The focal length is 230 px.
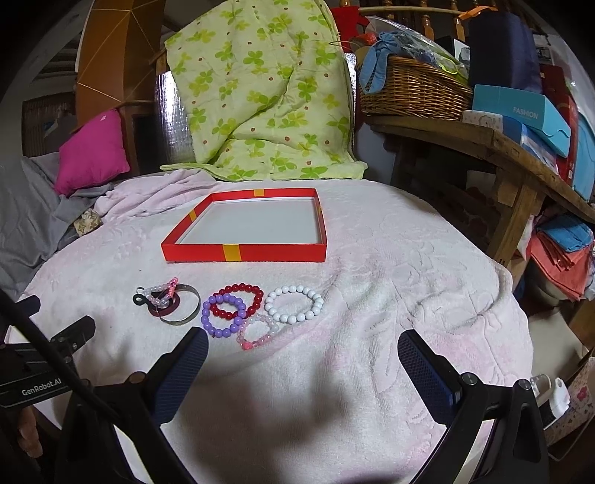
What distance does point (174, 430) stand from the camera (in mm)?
139

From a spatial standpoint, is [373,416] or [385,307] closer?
[373,416]

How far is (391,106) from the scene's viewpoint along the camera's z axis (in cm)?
58.5

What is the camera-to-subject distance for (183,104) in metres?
0.787

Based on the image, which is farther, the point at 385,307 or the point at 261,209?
the point at 261,209

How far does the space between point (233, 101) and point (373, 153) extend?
0.731 metres

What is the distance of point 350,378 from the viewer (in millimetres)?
192

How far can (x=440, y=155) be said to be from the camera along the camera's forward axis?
0.856 metres

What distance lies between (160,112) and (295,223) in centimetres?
108.2

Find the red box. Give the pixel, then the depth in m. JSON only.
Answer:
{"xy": [245, 252], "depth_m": 0.324}

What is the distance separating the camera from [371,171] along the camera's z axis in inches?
42.92

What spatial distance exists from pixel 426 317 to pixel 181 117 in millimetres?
1259

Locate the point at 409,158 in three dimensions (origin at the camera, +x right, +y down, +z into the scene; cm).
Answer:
(56.1, -54.3, 100.5)

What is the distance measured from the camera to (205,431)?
0.144 meters

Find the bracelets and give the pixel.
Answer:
[231, 309]

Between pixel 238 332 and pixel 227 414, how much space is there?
92 mm

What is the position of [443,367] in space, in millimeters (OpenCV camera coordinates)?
(55, 40, 69)

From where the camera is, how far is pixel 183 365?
7.6cm

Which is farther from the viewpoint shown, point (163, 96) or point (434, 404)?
point (163, 96)

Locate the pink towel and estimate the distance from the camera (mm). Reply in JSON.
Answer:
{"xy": [372, 298], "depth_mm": 274}
